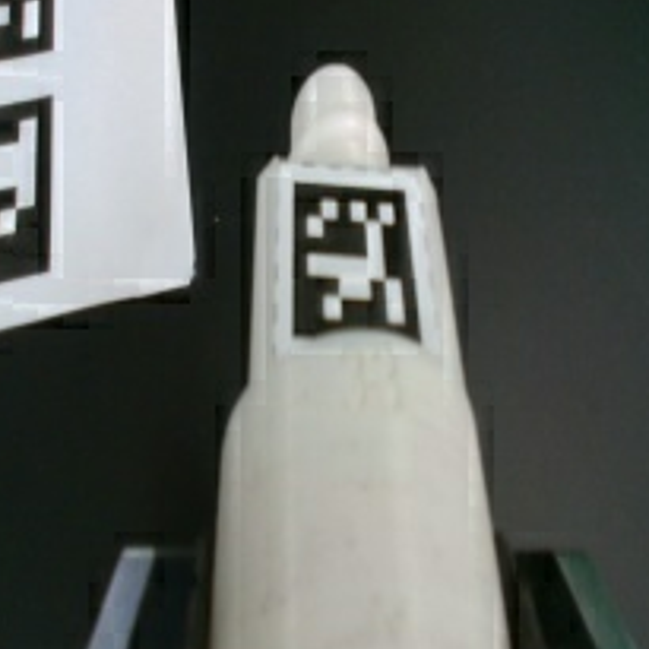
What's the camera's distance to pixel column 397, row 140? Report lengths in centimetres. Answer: It's roughly 20.5 centimetres from the lens.
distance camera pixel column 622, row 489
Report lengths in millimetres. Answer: It's about 170 millimetres away.
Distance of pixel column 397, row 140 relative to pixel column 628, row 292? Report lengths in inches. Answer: That's roughly 3.7 inches.
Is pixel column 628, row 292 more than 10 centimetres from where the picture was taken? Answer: Yes
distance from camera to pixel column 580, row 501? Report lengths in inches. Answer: 6.6 inches from the camera.
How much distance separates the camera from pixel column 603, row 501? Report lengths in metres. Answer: About 0.168 metres from the camera.
